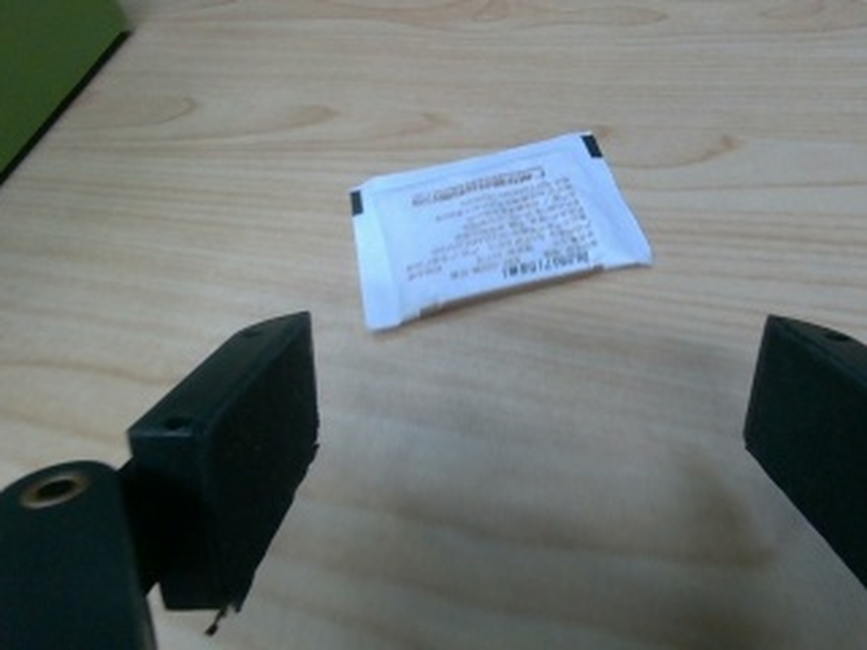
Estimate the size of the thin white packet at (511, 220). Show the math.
Actual size: about 6.8 cm
Endpoints: (359, 258), (619, 194)
Apparent size = sqrt((619 - 359)^2 + (258 - 194)^2) = 268 px
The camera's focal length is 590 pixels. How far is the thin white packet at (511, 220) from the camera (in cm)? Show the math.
Distance = focal length * actual size / apparent size = 590 * 6.8 / 268 = 15.0 cm
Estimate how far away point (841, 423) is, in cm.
7.5
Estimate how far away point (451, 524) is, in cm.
11.2
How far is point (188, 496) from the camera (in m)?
0.065
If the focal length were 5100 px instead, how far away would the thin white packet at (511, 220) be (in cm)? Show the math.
Distance = focal length * actual size / apparent size = 5100 * 6.8 / 268 = 129.4 cm
